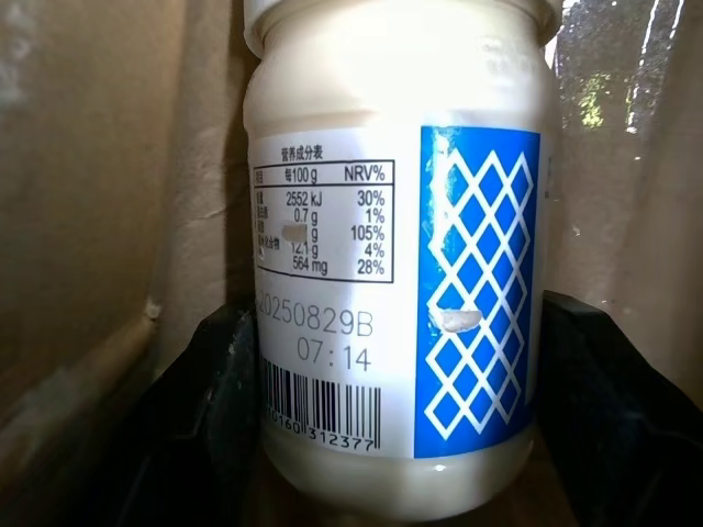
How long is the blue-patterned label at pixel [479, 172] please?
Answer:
close to 2 inches
